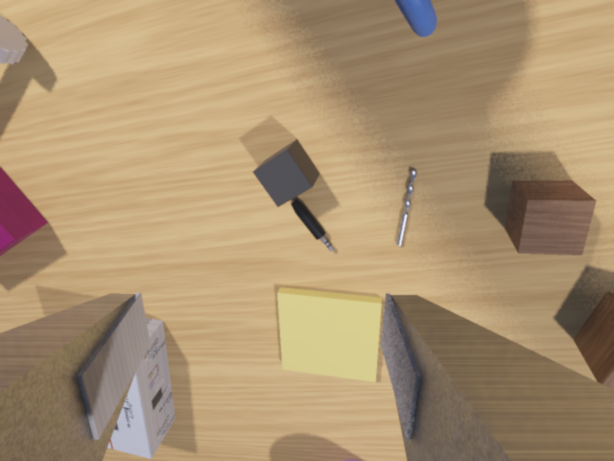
At what distance from the camera does the block seen at (549, 217) appear?
~0.221 meters
How far is the tile seen at (329, 333) from where the picture was taken?
~0.322 meters
In terms of distance to the camera, which is greater: the spot at (34, 244) or the plug seen at (310, 222)?
The spot at (34, 244)
How far from the plug seen at (310, 222) is the block seen at (549, 217)?
~0.145 meters
Tell me the distance from the camera to the cube seen at (287, 173).
~0.247 meters
What's the distance from my viewpoint to the spot at (154, 6)?
~0.247 meters
Depth reading at the spot at (198, 10)?
~0.243 meters
